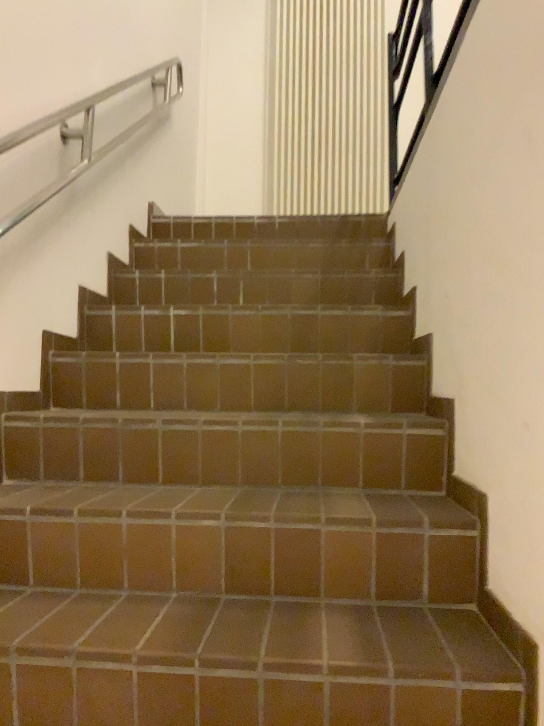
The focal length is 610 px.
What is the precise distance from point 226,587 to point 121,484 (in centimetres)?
38

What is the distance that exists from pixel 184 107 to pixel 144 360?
230cm

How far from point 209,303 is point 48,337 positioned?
57cm

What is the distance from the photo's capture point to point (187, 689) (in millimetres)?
991

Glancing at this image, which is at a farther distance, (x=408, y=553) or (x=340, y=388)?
(x=340, y=388)

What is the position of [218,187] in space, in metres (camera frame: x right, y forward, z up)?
(-0.36, 4.18, 1.16)

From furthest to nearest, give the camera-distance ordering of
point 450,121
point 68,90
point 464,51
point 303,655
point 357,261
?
point 357,261, point 68,90, point 450,121, point 464,51, point 303,655

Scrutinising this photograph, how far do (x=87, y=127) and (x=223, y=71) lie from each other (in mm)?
2461

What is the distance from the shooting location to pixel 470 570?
1.23 meters

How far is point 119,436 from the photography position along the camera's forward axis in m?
1.58

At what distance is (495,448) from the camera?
3.84 feet

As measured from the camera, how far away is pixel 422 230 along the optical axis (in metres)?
2.08

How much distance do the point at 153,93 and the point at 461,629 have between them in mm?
2666

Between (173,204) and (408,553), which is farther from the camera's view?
(173,204)

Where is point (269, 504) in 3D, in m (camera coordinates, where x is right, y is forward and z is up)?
(0.00, 1.31, -0.32)

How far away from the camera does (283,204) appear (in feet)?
13.3

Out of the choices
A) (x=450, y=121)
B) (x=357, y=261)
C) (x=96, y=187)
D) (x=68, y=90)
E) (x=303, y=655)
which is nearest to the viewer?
(x=303, y=655)

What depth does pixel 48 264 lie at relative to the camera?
6.00ft

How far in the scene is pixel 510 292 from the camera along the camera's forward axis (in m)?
1.04

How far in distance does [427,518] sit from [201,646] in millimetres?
514

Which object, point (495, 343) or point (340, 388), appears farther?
point (340, 388)

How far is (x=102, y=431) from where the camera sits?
1.59 m

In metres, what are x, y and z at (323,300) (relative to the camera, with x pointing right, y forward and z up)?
(0.18, 2.14, 0.19)
